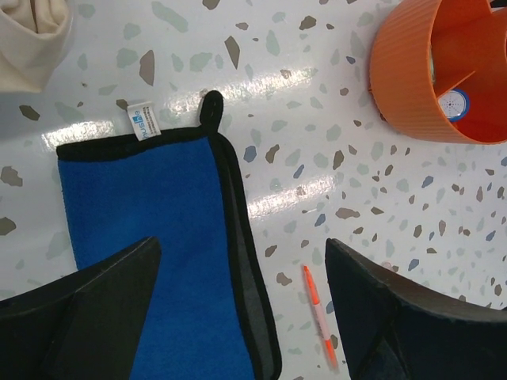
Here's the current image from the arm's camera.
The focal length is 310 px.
how far forward along the gripper's pointing direction is the orange pen relative to the finger tips
Options: 2.2 inches | 0.7 inches | 1.2 inches
Answer: 2.2 inches
Need the left-right offset of the orange pen wrt the fingertips.
Options: left 2.7 inches | right 2.7 inches
Answer: right 2.7 inches
Along the gripper's forward direction, how far do the fingertips have left to the round orange organiser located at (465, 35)?
Options: 12.1 inches | 7.1 inches
Answer: 7.1 inches
what's the side-to-side gap from the fingers to the round orange organiser
Options: right 7.1 inches | left 7.1 inches
Answer: right 7.1 inches
